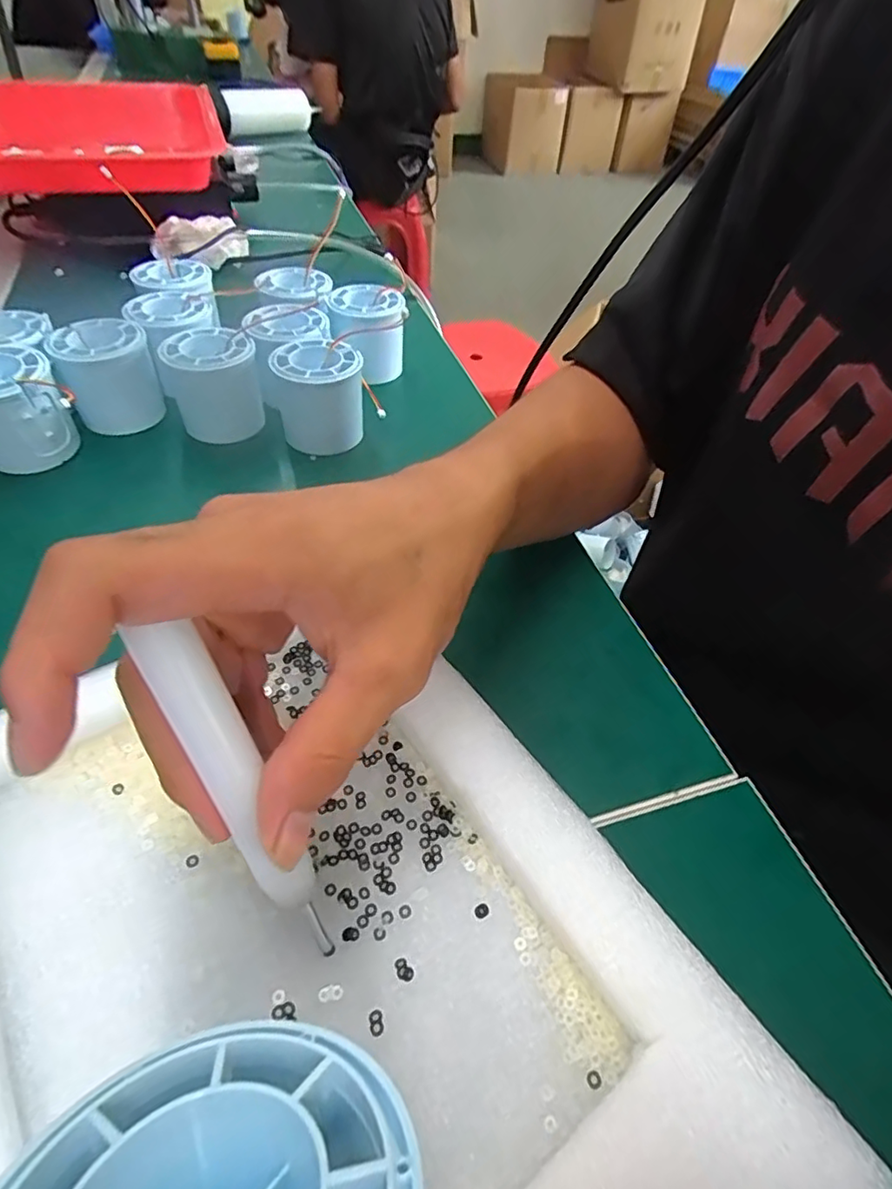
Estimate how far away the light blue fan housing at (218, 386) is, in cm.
37.2
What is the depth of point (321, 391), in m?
0.34
